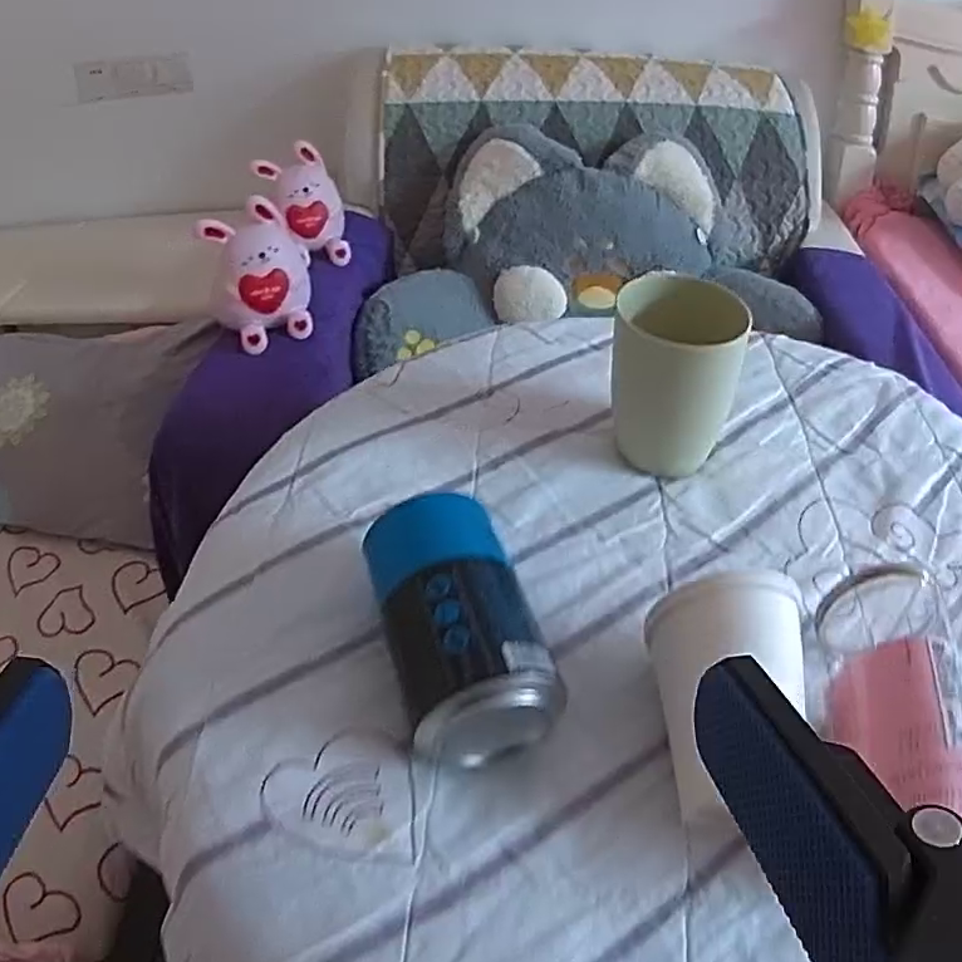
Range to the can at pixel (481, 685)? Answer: 28.3 centimeters
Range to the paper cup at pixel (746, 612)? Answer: 28.8 centimeters
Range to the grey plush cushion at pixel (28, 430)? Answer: 106.4 centimeters
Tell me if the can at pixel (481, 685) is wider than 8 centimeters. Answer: no
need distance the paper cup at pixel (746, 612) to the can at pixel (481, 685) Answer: 11.5 centimeters
